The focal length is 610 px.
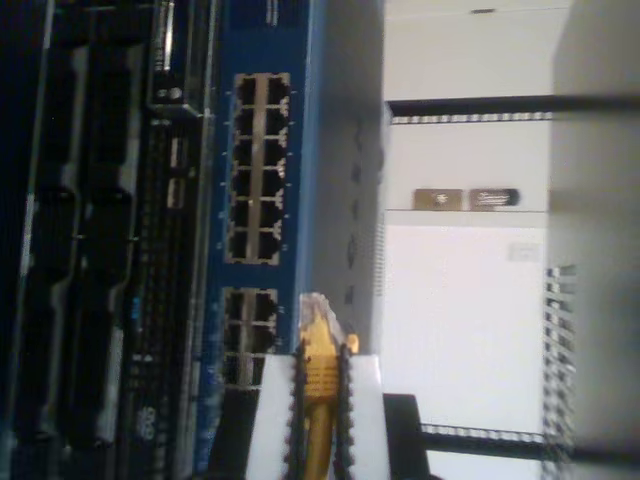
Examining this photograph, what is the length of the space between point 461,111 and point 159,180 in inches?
28.76

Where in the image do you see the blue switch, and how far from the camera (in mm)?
(262, 190), 284 mm

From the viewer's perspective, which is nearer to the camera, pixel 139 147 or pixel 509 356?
pixel 139 147

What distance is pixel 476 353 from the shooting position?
2.99 meters

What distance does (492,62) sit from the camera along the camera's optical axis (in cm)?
294.5

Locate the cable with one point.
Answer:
[319,374]

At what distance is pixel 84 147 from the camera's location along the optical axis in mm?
288

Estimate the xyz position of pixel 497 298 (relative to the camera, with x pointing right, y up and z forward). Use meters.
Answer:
(0.838, -0.298, 3.012)

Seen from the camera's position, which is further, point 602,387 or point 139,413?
point 602,387

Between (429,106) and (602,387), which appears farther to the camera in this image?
(429,106)

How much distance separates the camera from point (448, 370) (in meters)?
3.00

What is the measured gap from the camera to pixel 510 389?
2954 millimetres

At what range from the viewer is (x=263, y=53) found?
0.29 metres

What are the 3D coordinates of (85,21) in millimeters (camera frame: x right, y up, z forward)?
(-116, 104, 295)

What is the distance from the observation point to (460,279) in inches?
119.85

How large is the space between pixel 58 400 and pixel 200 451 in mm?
70

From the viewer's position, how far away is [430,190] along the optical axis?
3130 mm

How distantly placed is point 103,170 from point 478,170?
295.5cm

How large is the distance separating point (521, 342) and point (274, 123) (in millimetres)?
2912
